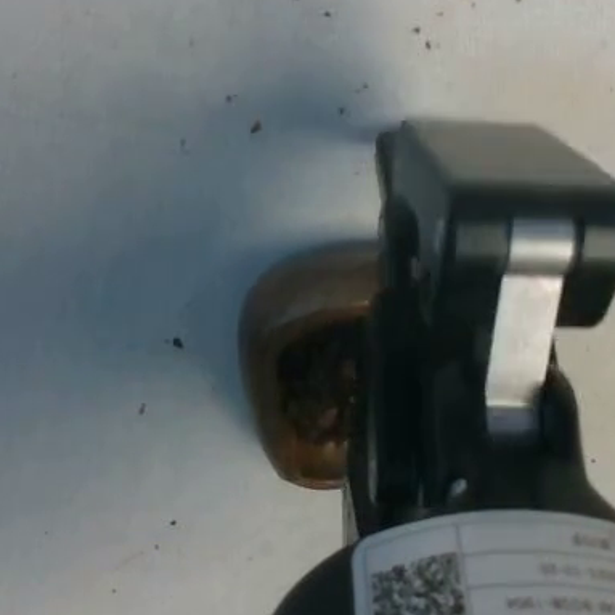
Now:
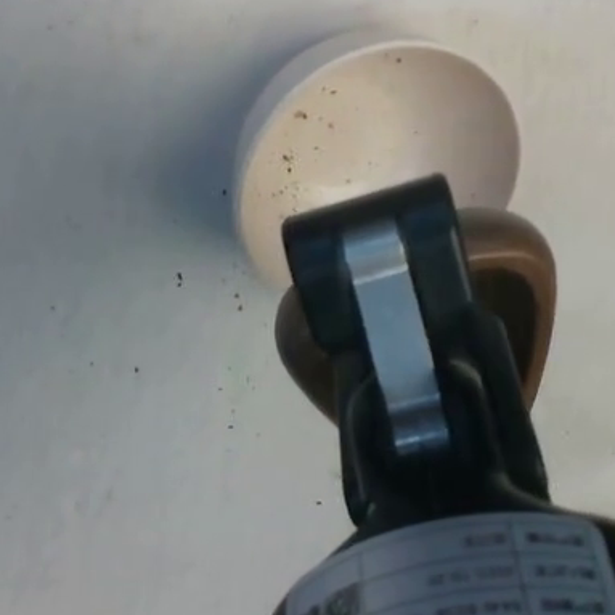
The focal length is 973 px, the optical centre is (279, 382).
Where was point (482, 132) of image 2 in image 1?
out of view
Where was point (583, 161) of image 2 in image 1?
out of view
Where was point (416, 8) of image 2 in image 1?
out of view
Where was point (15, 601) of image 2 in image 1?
out of view
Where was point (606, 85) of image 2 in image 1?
out of view
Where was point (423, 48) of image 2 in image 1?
out of view
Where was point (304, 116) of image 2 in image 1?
out of view
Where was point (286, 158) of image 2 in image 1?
out of view
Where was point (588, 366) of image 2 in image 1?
out of view
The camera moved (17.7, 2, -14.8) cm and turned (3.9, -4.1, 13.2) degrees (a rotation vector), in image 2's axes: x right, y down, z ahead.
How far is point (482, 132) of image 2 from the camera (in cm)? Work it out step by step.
Same point in image 1: out of view, so can't triangulate
Depth ~ 39.3 cm
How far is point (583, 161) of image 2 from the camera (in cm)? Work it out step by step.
Same point in image 1: out of view, so can't triangulate
Depth ~ 46.4 cm
